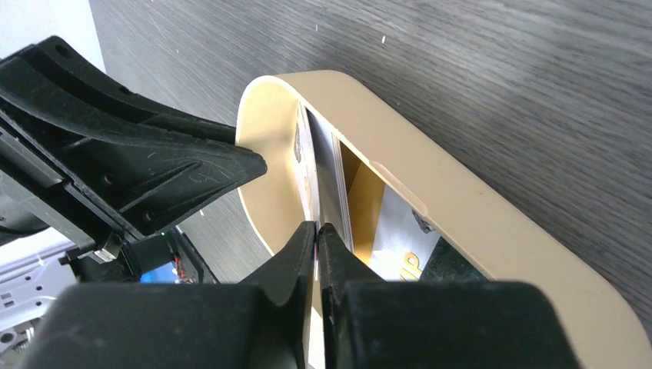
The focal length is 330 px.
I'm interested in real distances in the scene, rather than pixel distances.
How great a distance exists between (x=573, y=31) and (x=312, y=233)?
10.5 centimetres

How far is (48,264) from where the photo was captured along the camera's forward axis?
41.6cm

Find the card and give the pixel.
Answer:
(305, 173)

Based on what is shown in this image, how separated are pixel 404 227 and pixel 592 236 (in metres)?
0.071

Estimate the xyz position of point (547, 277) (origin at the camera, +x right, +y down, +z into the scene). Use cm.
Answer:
(6.8, 2.7, 9.9)

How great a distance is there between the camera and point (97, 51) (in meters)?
0.533

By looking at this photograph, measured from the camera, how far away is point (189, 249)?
0.498 m

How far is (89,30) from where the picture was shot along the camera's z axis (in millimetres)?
521

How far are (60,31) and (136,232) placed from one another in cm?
55.0

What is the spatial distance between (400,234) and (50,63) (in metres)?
0.184

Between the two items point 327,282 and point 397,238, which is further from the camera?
point 397,238

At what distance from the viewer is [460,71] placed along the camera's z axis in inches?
4.82

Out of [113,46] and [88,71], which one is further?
[113,46]

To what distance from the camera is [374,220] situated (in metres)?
0.171

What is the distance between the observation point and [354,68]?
0.159 meters

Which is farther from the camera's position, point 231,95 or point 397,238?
point 231,95

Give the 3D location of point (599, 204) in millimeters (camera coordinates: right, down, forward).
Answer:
(88, 5, 104)

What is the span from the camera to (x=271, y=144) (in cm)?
19.1
